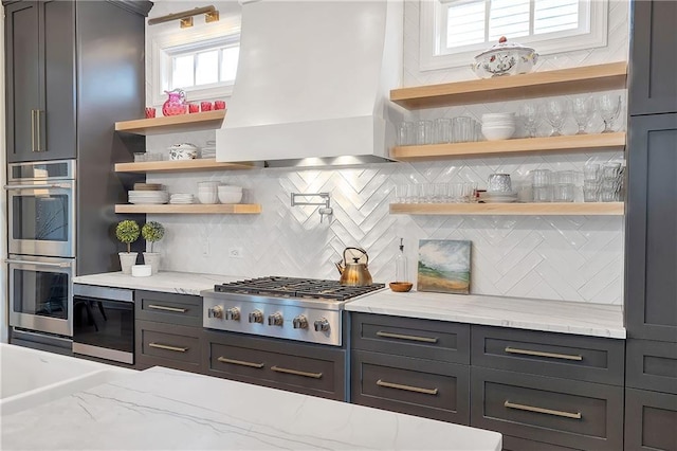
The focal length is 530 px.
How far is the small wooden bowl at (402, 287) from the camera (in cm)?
306.8
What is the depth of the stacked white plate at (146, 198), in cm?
396.9
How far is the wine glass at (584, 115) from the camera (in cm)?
262.3
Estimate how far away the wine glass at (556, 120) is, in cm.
269.5
